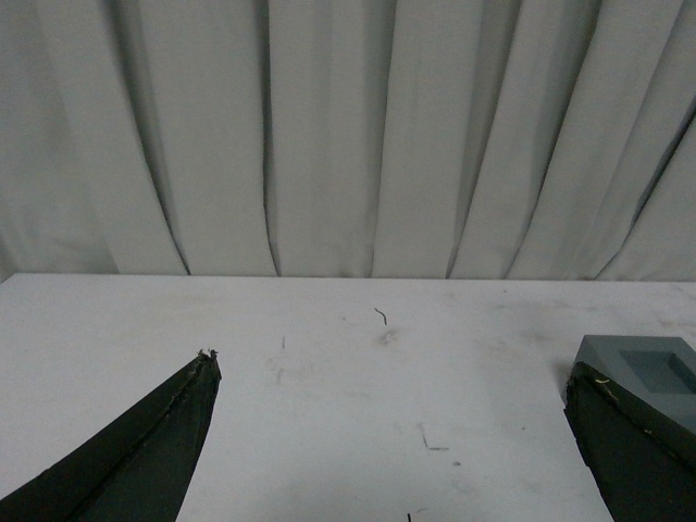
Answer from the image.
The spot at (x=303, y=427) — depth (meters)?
0.396 meters or so.

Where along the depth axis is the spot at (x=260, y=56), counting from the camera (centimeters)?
The depth is 43.7 centimeters.

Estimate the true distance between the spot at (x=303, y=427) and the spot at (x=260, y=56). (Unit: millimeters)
366 millimeters or so.

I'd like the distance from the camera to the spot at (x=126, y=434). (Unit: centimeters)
7.1 centimeters from the camera.

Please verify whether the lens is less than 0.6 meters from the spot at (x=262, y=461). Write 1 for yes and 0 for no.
1

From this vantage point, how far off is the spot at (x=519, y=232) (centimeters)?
About 56.8 centimeters.

